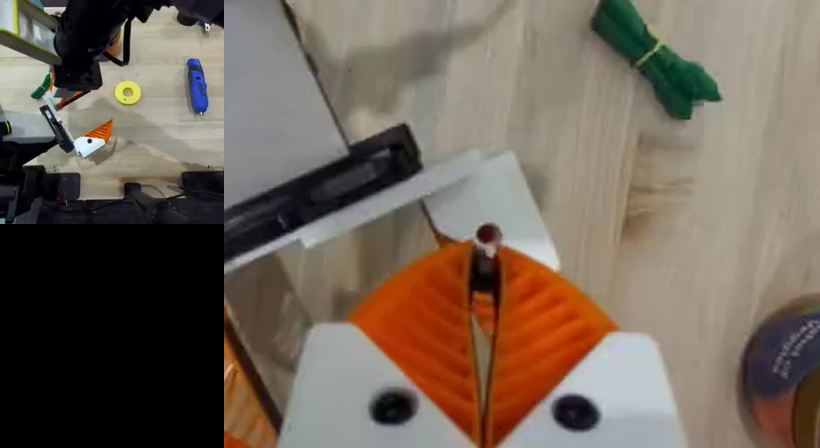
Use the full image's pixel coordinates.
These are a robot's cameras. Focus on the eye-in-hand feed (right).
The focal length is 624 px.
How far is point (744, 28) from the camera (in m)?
0.440
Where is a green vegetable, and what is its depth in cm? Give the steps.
Pixel: (655, 52)
Edges: (599, 4), (697, 103)
Span in pixels = √((697 - 599)² + (103 - 4)²) = 139 px
Real span ≈ 9.4 cm
Depth = focal length × real span / span in pixels = 624 × 9.4 / 139 = 42.2 cm
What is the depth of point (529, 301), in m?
0.173
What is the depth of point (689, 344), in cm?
45.9
